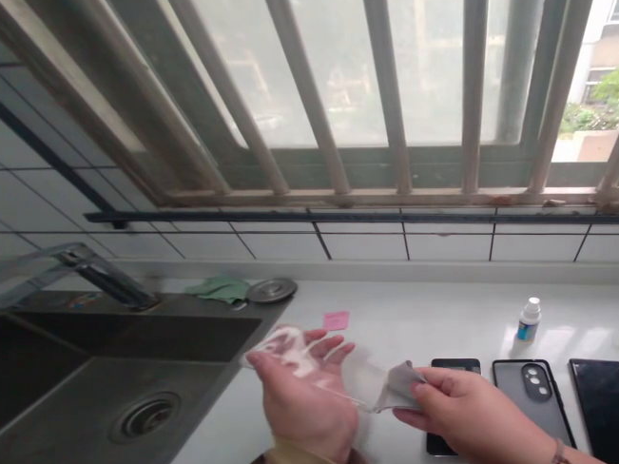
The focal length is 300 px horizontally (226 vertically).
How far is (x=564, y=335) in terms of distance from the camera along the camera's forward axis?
32.0 centimetres

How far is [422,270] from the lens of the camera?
20.74 inches

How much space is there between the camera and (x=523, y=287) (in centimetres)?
42.5

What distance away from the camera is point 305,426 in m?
0.24

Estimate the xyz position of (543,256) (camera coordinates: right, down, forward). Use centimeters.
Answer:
(38.8, 4.8, 42.2)

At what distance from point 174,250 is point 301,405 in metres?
0.56

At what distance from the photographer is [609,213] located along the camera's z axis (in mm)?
333

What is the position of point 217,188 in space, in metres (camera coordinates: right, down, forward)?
(-0.125, -0.083, 0.606)

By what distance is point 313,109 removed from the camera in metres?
0.46

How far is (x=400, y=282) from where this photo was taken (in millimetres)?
551

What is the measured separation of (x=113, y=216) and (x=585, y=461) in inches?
31.07

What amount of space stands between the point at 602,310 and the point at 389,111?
19.44 inches

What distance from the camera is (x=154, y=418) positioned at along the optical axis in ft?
2.29

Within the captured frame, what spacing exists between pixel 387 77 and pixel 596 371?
544mm

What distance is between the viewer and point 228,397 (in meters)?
0.43

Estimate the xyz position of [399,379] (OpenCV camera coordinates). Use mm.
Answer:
(86, 207, 288)

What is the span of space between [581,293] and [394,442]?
1.317 ft
